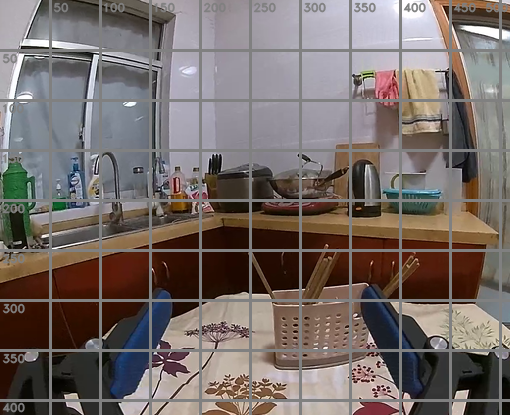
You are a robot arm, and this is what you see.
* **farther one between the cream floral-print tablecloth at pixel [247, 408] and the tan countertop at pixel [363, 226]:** the tan countertop
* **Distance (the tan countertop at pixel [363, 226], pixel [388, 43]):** 1138 mm
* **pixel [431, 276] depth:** 681 mm
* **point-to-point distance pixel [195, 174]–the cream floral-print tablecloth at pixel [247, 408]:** 1338 mm
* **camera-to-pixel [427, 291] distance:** 687 mm
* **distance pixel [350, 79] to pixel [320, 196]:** 750 mm
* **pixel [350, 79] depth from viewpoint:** 1280 mm
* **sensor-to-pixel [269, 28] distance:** 1544 mm
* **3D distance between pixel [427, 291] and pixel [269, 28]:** 1881 mm
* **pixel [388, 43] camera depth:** 1102 mm
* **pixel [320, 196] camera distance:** 1174 mm
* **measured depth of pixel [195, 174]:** 1502 mm
